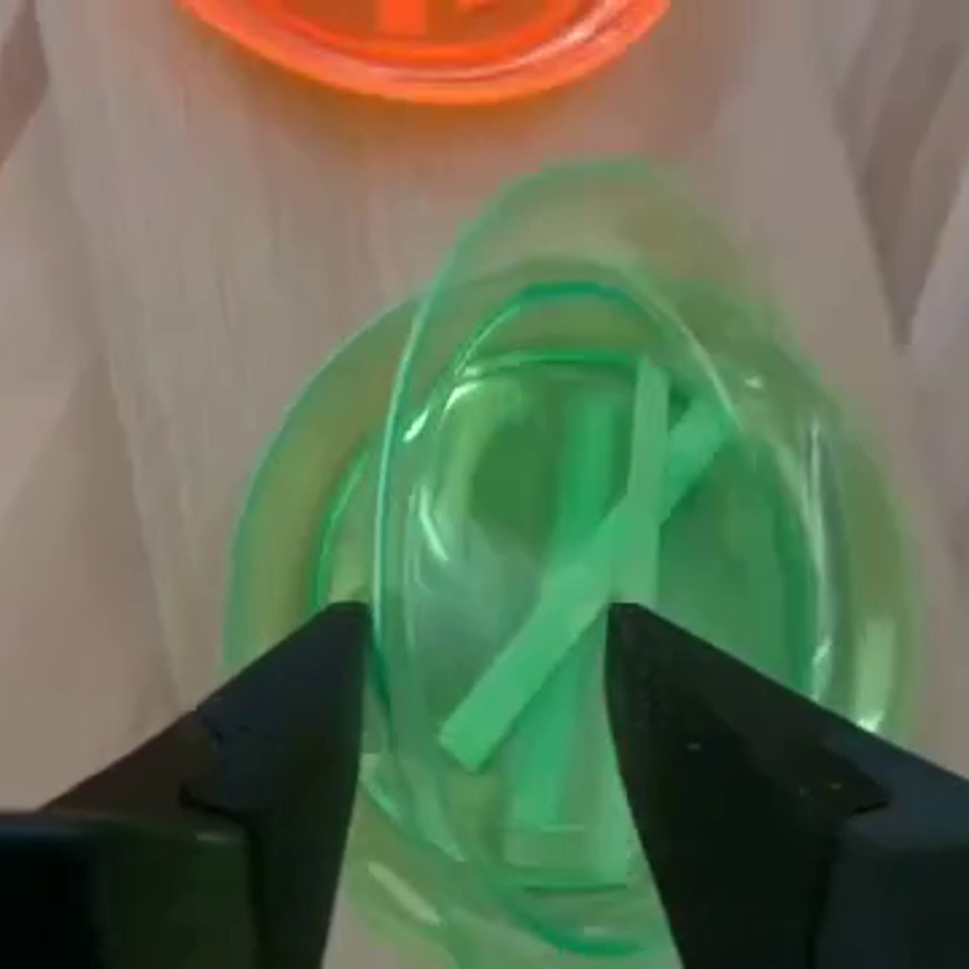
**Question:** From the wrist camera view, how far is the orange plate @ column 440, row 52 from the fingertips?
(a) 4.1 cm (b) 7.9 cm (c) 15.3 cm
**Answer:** (c) 15.3 cm

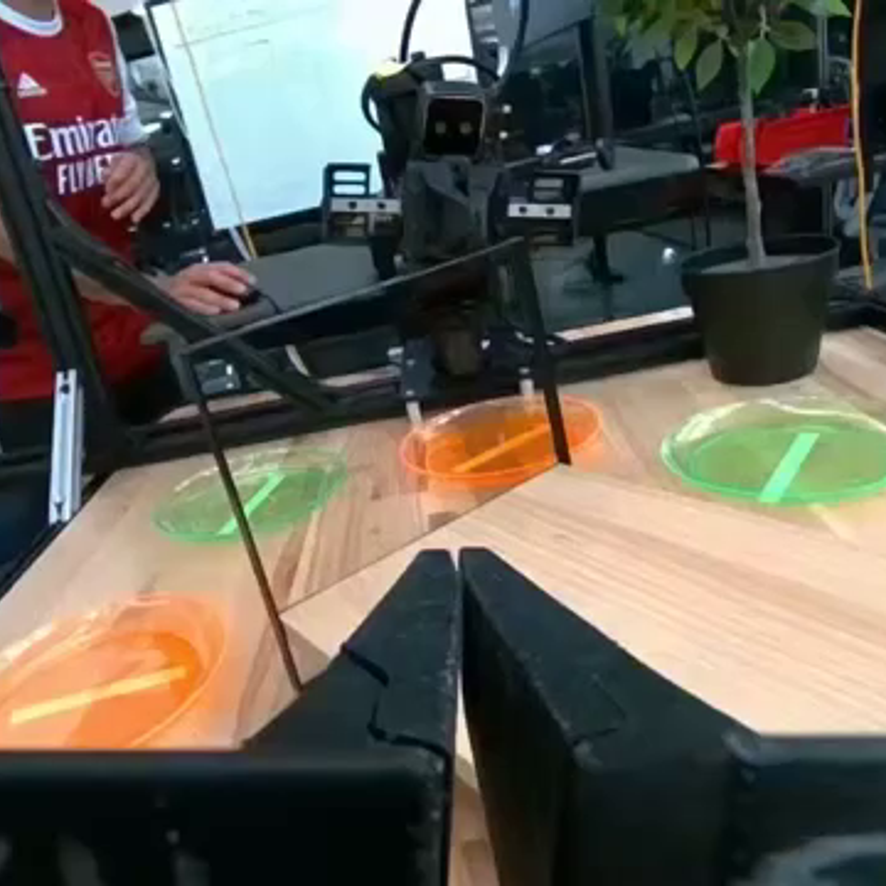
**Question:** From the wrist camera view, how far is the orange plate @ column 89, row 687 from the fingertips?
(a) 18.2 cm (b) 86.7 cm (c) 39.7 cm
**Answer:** (c) 39.7 cm

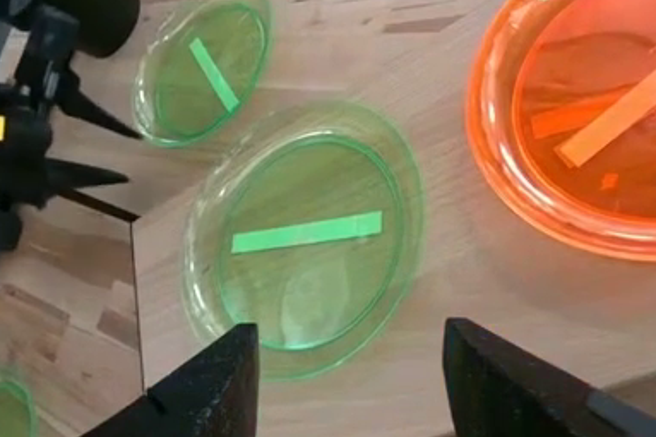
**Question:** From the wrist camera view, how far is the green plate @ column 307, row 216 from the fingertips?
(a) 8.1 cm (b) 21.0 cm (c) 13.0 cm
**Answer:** (b) 21.0 cm

